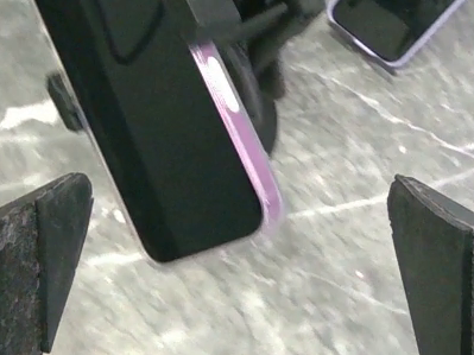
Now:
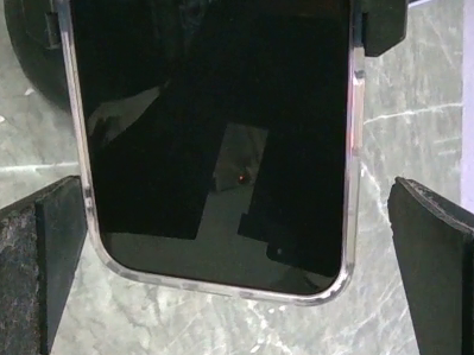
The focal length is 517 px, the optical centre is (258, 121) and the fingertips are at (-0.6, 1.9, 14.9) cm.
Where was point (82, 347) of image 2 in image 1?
out of view
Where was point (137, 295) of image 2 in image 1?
[312, 344]
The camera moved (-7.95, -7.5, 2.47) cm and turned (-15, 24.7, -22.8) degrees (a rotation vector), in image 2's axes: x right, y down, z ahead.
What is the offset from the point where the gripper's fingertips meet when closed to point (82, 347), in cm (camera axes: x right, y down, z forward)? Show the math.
Same point in image 1: out of view, so can't triangulate
Depth ≈ 28.8 cm
Right of the camera = (x − centre x) × depth / focal length = (82 − 258) × 28.8 / 517 = -9.8 cm
Down from the camera = (y − centre y) × depth / focal length = (347 − 121) × 28.8 / 517 = 12.6 cm
Offset = (right, down, depth) − fingertips = (-9.8, 12.6, 28.8) − (-0.6, 1.9, 14.9) = (-9.2, 10.7, 13.9) cm
Would closing now pinch that exact spot? no
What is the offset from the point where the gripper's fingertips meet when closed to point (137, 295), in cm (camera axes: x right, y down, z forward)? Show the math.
Same point in image 1: (312, 344)
Lens distortion: small
With the camera's turn undone = (312, 344) rotated by (15, -24.7, 22.8) degrees = (25, 168)
Disparity in y = 168 − 295 = -127 px
Pixels from centre = 168 − 121 = 47 px
Depth = (focal length × move down − pixels from centre × move ahead) / disparity = (517 × (-7.5) − 47 × 2.47) / (-127) = (-3877.5 − 116.09) / (-127) = -3993.59 / (-127) = 31.4 cm
Right of the camera = (x − centre x) × depth / focal length = (137 − 258) × 31.4 / 517 = -7.3 cm
Down from the camera = (y − centre y) × depth / focal length = (295 − 121) × 31.4 / 517 = 10.6 cm
Offset = (right, down, depth) − fingertips = (-7.3, 10.6, 31.4) − (-0.6, 1.9, 14.9) = (-6.7, 8.7, 16.5) cm
Would closing now pinch that exact spot? no
